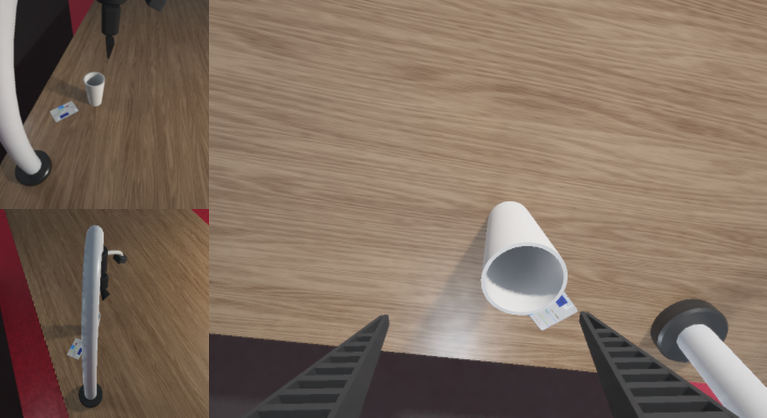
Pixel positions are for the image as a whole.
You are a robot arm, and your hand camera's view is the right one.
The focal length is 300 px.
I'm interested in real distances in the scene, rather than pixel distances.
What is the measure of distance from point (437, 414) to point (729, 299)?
1.878 ft

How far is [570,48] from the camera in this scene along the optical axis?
10.74 inches

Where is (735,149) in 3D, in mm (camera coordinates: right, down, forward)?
(257, -62, 315)

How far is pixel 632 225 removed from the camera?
343 mm

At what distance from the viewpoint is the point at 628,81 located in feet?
0.94

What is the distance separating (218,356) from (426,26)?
0.82m

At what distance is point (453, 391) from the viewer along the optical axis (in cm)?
68.5

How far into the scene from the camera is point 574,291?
37.5 cm

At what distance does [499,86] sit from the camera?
0.28m

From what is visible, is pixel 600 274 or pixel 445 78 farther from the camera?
pixel 600 274

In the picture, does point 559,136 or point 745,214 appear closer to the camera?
point 559,136

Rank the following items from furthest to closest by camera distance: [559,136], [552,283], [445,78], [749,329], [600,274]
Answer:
[749,329] > [600,274] > [559,136] > [445,78] > [552,283]

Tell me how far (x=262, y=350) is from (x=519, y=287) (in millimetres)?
731

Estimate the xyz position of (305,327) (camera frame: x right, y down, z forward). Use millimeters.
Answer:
(-227, 147, 378)

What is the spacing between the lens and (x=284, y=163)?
11.84 inches

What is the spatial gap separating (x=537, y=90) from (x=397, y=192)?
0.17 m

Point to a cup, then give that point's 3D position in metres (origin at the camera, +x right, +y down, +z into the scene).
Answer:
(522, 267), at (0.033, 0.056, 0.293)

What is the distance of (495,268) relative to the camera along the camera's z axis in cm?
27.9
